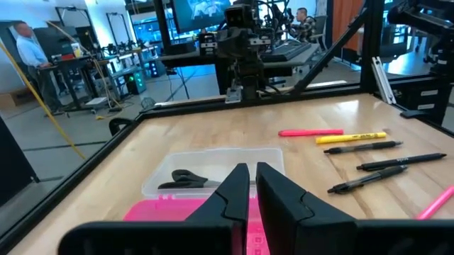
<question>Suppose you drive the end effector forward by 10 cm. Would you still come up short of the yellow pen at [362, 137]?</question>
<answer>Yes</answer>
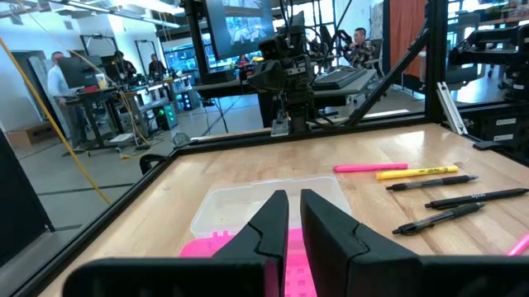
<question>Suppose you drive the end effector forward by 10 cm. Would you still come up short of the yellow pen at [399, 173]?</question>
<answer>Yes</answer>
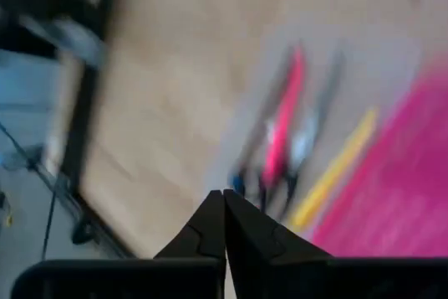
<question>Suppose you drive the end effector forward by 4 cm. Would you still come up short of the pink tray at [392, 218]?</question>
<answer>Yes</answer>
